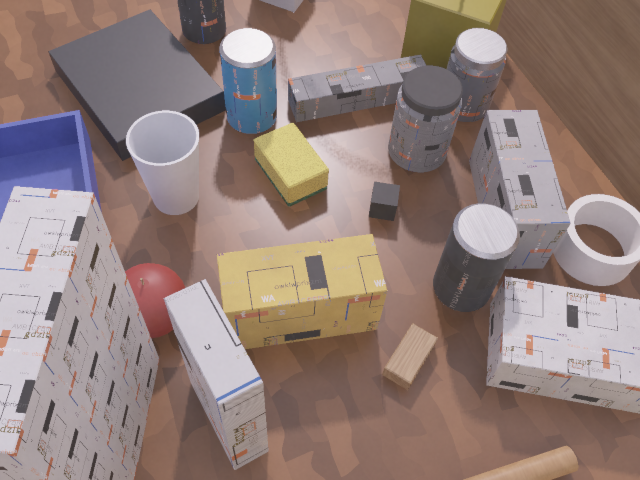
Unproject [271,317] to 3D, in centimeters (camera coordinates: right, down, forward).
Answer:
(-4.8, 7.6, 67.7)

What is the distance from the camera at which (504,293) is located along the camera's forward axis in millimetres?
708

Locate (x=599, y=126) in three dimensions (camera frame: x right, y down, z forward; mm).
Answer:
(443, -180, 1090)

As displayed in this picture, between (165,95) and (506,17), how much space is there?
67.1 cm

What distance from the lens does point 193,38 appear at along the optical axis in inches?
37.94

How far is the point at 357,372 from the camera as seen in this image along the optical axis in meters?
0.72

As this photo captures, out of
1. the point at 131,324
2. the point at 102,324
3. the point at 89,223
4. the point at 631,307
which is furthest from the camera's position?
the point at 631,307

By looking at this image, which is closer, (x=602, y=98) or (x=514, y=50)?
(x=602, y=98)

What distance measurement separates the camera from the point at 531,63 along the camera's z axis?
3.943ft

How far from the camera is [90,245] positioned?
1.561ft

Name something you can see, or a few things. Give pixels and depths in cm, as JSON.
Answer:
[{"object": "can", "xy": [475, 256], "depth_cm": 66.6}, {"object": "block", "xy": [409, 356], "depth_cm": 71.0}]

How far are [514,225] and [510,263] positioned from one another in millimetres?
114

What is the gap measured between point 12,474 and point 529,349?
0.47 metres

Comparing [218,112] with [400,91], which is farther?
[218,112]

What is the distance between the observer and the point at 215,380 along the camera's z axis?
0.52 meters

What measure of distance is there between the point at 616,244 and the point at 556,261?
0.267 feet

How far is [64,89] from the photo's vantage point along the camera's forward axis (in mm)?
920

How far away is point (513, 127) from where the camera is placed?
31.05 inches
